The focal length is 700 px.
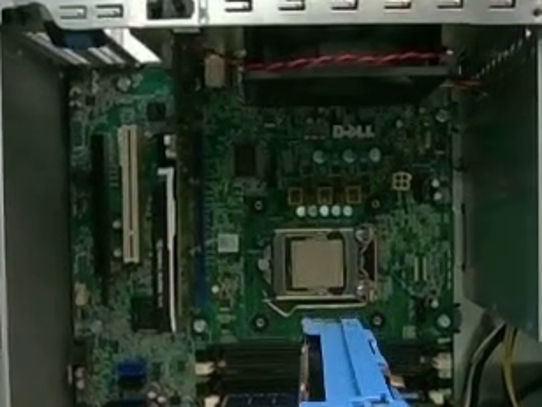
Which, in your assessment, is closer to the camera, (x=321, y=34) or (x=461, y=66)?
(x=321, y=34)

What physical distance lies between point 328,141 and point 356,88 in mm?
105

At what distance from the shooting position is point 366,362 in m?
0.182

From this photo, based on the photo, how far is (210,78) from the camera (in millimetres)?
423

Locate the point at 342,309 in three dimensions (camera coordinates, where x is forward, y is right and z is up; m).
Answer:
(0.442, 0.046, -0.067)

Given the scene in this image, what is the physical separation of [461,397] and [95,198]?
0.267m

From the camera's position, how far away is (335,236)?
17.30 inches

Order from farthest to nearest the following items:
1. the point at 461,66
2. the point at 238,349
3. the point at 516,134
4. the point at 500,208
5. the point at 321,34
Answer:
the point at 238,349 > the point at 461,66 > the point at 500,208 > the point at 516,134 > the point at 321,34

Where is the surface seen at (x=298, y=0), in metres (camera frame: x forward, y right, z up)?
(0.289, 0.012, 0.083)

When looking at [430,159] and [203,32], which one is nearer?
[203,32]

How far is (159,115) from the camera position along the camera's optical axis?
44.7 centimetres

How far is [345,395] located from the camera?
0.517 ft

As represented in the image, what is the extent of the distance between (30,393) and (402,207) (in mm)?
243

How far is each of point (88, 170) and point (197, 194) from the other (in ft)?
0.260

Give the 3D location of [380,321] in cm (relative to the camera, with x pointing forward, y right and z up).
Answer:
(44.1, 7.1, -7.6)

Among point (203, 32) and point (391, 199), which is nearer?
point (203, 32)

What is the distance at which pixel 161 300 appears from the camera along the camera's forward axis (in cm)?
37.8

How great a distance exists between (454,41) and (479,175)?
0.372ft

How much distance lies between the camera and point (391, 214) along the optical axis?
442 millimetres

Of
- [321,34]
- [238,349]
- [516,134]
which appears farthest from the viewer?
[238,349]

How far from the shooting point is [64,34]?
31.4 centimetres

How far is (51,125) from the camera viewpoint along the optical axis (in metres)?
0.427

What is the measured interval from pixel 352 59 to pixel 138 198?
190 millimetres
